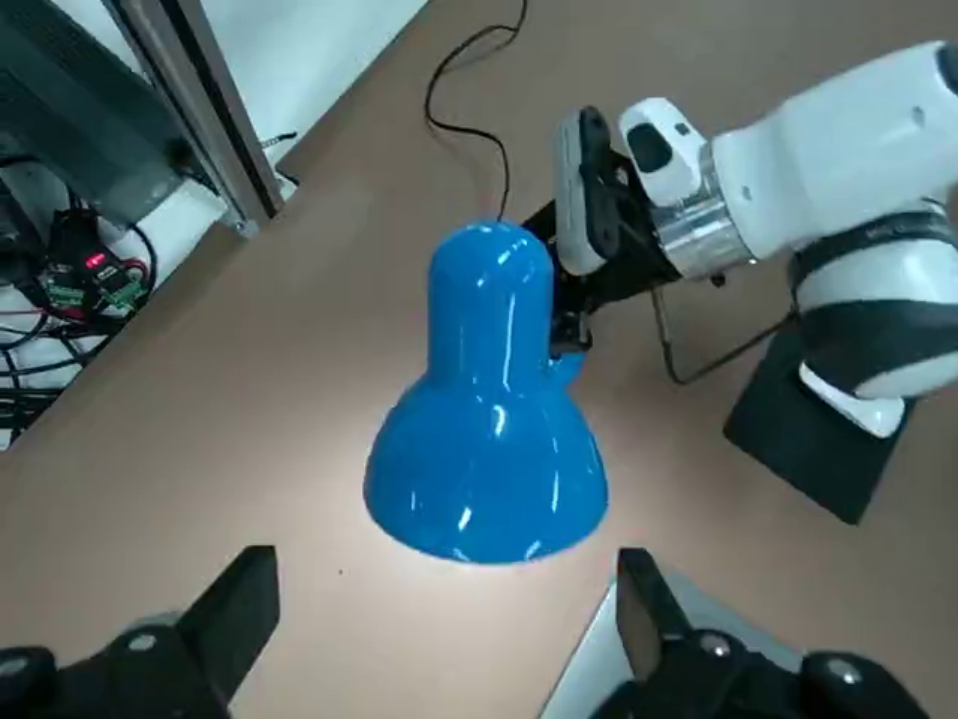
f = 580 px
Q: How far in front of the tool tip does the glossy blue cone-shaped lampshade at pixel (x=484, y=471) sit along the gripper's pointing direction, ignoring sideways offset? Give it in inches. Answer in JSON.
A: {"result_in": 3.0}
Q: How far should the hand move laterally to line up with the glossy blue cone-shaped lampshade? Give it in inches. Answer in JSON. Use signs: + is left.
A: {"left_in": -0.3}
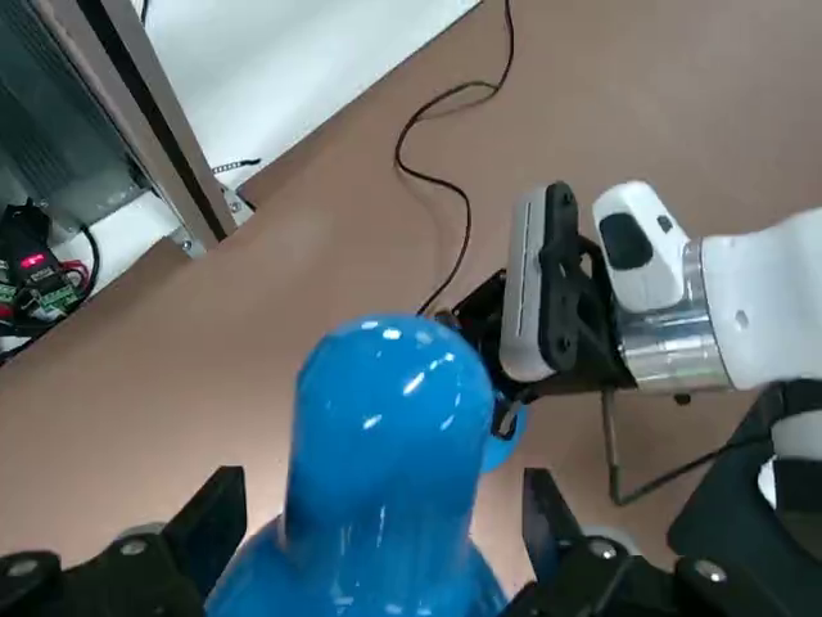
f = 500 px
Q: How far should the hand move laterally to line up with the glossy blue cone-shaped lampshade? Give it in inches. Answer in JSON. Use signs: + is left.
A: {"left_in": 0.1}
